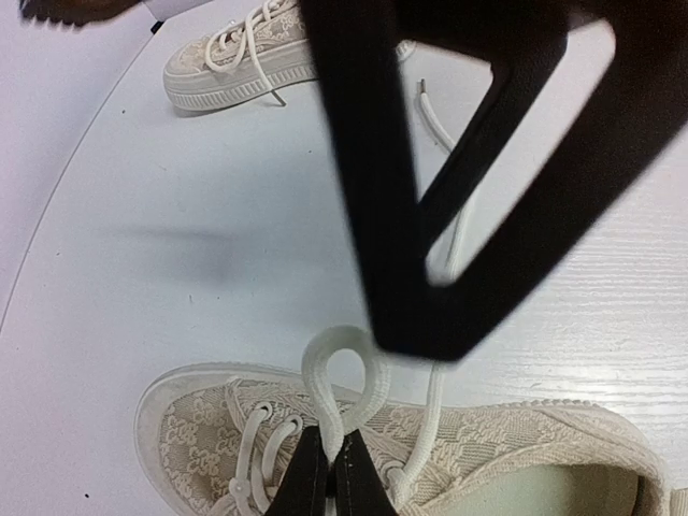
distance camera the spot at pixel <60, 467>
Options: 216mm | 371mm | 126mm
216mm

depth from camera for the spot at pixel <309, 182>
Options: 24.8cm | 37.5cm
24.8cm

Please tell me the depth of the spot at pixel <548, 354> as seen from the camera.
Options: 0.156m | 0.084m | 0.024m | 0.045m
0.156m

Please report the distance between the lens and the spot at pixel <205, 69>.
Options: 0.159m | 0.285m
0.285m

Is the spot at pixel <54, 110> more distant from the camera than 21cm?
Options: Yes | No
Yes

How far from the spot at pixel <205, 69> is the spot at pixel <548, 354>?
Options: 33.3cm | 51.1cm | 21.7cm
33.3cm

